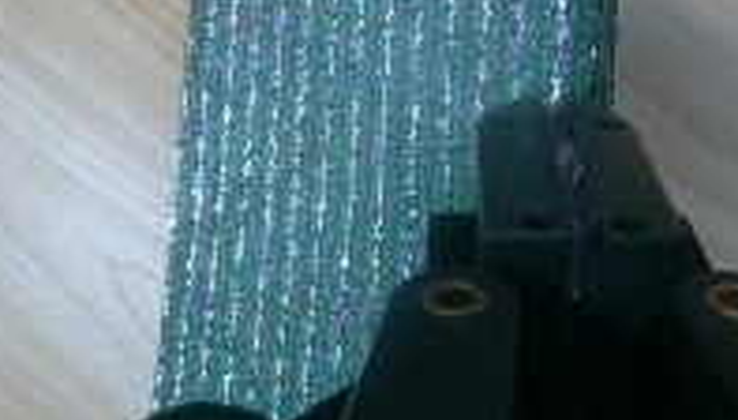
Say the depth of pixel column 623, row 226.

Approx. 8 cm.

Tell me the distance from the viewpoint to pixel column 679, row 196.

Approx. 19 cm.

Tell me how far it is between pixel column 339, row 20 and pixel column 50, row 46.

Approx. 10 cm.

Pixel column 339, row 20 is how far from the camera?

Approx. 14 cm.

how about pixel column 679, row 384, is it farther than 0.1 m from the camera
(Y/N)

N.

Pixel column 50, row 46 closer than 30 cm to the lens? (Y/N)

Y.

